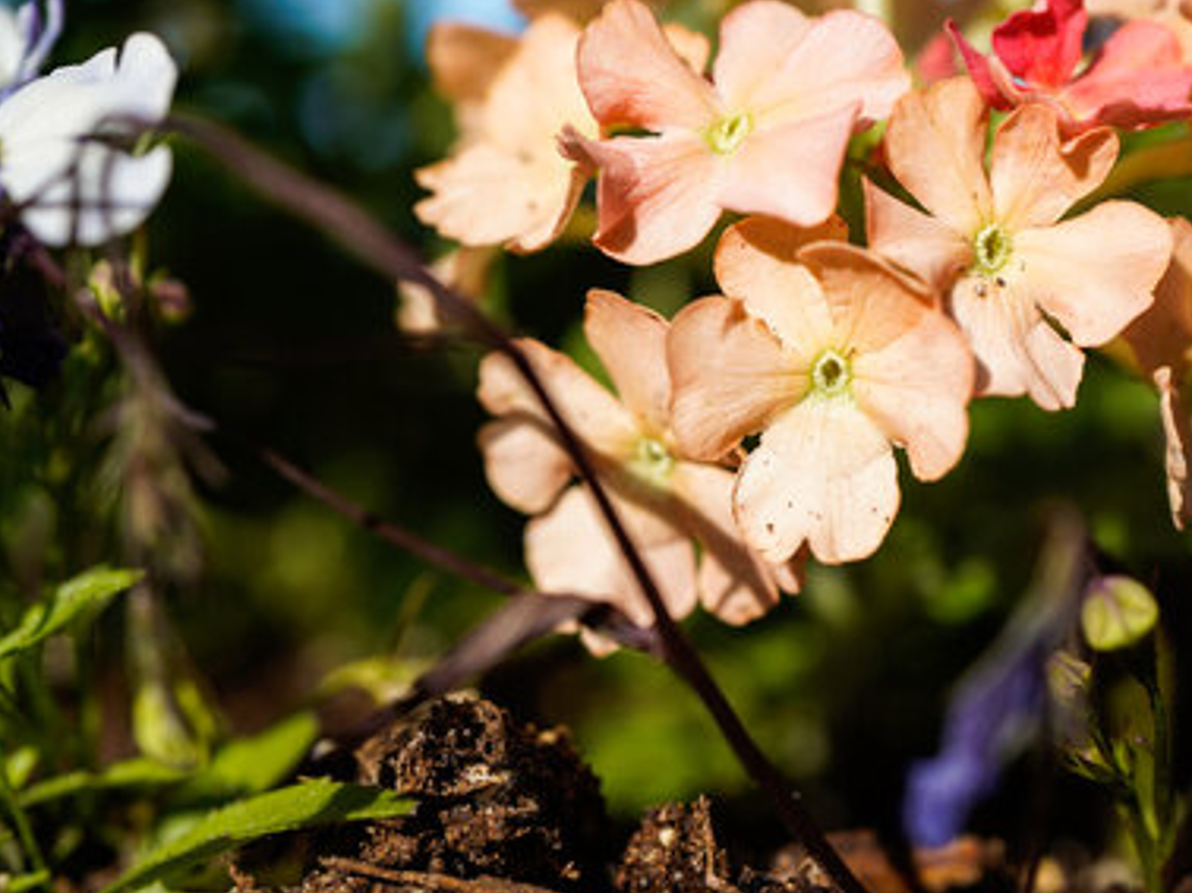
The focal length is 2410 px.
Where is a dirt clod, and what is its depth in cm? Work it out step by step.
Position in the image: (487, 799)
Opposite edges: (357, 755), (603, 840)
Size in pixels = sqrt((603 - 357)**2 + (840 - 755)**2) = 260 px
True size ~ 1.9 cm
Distance from the camera = focal length * true size / size in pixels = 2410 * 1.9 / 260 = 17.6 cm
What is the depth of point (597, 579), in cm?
18.6
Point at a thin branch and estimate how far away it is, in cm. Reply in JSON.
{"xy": [575, 449], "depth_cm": 16.2}
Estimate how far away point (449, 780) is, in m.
0.175
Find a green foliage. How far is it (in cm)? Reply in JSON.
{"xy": [225, 840], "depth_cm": 17.1}
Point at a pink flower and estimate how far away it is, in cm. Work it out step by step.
Position in the image: (726, 121)
Opposite edges: (575, 156), (900, 58)
Size in pixels = sqrt((900 - 575)**2 + (156 - 58)**2) = 339 px
True size ~ 2.4 cm
Distance from the camera = focal length * true size / size in pixels = 2410 * 2.4 / 339 = 17.1 cm
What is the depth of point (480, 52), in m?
0.202
